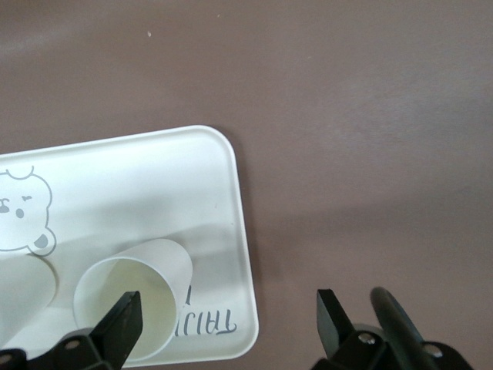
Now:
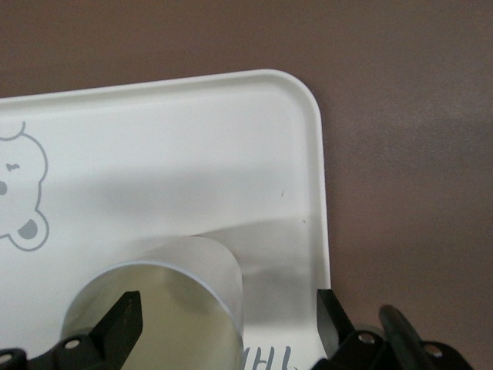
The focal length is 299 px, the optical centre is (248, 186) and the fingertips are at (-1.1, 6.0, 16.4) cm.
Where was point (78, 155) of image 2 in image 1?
[73, 187]
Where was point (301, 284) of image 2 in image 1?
[233, 264]
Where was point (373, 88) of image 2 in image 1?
[271, 132]
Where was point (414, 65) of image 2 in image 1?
[298, 115]
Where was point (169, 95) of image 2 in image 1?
[132, 144]
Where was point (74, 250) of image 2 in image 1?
[75, 254]
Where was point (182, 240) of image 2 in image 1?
[149, 242]
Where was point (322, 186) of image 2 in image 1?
[239, 201]
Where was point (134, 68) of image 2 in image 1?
[107, 127]
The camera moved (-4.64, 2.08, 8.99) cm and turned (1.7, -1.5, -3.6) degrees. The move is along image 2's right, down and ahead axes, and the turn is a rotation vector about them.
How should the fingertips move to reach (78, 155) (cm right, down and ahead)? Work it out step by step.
Match in image 1: (73, 187)
Lens distortion: small
Without the rotation = (73, 187) rotated by (-1.7, 1.5, 3.6) degrees = (83, 185)
Parallax in y = 185 − 155 = 30 px
Pixels from centre = 185 − 186 = -1 px
Depth = (focal length × move down − pixels from centre × move ahead) / parallax = (299 × 2.08 − (-1) × 8.99) / 30 = (621.92 − (-8.99)) / 30 = 630.91 / 30 = 21.0 cm
Right of the camera ≈ -12.1 cm
Down from the camera ≈ -2.2 cm
From the fingertips = (right, down, depth) − fingertips = (-12.1, -2.2, 21.0) − (-1.1, 6.0, 16.4) = (-11.0, -8.2, 4.6) cm
If I closed now, would that point be between the fingertips? no
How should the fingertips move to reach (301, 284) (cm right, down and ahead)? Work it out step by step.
Match in image 1: (233, 264)
Lens distortion: small
Without the rotation = (233, 264) rotated by (-1.7, 1.5, 3.6) degrees = (236, 273)
Parallax in x = 236 − 301 = -65 px
Pixels from centre = 236 − 248 = -12 px
Depth = (focal length × move right − pixels from centre × move ahead) / parallax = (299 × (-4.64) − (-12) × 8.99) / (-65) = (-1387.36 − (-107.88)) / (-65) = -1279.48 / (-65) = 19.7 cm
Right of the camera = (x − centre x) × depth / focal length = (301 − 248) × 19.7 / 299 = 3.5 cm
Down from the camera = (y − centre y) × depth / focal length = (284 − 186) × 19.7 / 299 = 6.5 cm
From the fingertips = (right, down, depth) − fingertips = (3.5, 6.5, 19.7) − (-1.1, 6.0, 16.4) = (4.6, 0.5, 3.3) cm
If I closed now, would that point be between the fingertips? no
